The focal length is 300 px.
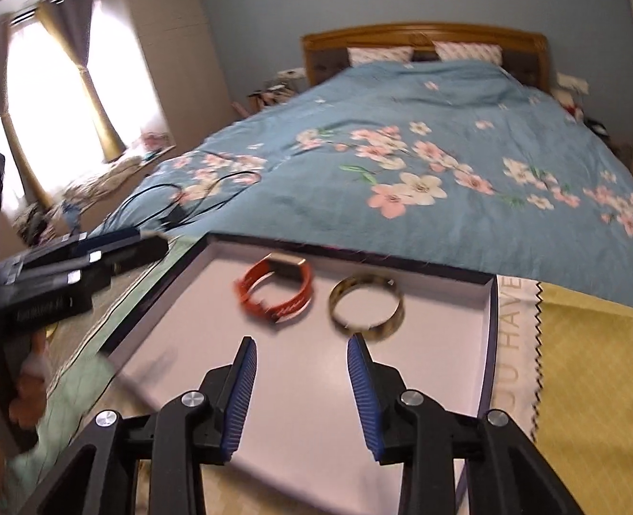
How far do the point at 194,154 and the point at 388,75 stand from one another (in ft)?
4.011

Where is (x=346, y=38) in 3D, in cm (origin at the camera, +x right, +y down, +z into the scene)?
(24.2, -160.6, 171.3)

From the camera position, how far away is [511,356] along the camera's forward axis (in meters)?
0.176

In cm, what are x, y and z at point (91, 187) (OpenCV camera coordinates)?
(-159.8, -53.0, 162.1)

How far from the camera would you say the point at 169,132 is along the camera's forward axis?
6.857ft

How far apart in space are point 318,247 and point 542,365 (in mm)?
218

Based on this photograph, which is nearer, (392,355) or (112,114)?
(392,355)

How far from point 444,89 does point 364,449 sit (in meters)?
1.578

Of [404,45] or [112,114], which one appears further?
[112,114]

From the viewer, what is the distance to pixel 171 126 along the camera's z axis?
6.871 feet

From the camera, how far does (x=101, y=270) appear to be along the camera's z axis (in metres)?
0.123

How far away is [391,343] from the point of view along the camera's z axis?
209 mm

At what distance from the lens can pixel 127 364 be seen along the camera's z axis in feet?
0.760

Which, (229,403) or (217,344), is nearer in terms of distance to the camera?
(229,403)

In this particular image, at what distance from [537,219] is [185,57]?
2.776 meters

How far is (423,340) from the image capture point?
205 millimetres

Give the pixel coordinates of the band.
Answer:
(275, 289)

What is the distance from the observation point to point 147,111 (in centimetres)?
199.5
